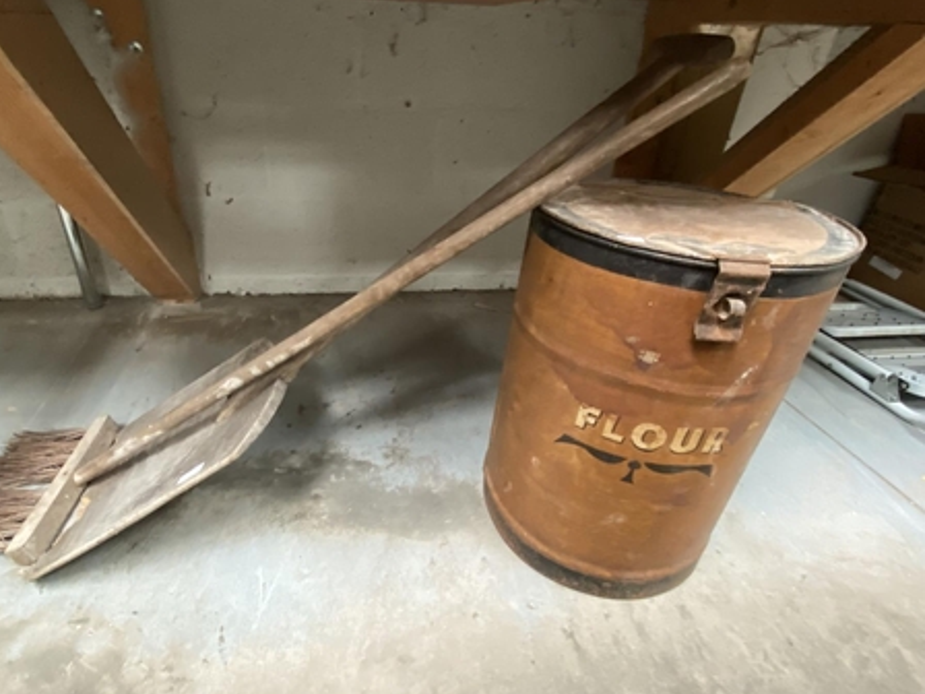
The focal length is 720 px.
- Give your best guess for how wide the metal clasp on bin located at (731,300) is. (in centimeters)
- 4.5 cm
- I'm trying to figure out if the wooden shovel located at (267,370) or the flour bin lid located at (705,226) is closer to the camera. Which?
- The flour bin lid
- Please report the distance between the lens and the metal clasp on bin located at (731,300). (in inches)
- 29.1 in
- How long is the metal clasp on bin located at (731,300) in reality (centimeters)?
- 9.6 cm
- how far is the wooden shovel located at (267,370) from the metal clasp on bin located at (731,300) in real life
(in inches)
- 24.1 in
